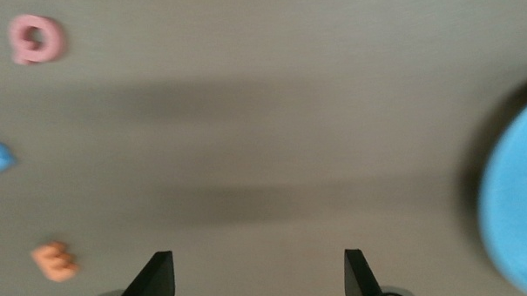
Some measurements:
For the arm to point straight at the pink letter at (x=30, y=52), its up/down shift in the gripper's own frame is eleven centimetres up.
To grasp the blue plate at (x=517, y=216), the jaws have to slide right.
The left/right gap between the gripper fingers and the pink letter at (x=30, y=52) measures seventeen centimetres to the left.
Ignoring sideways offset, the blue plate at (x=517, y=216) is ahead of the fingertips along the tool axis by ten centimetres.
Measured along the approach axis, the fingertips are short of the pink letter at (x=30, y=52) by nine centimetres.
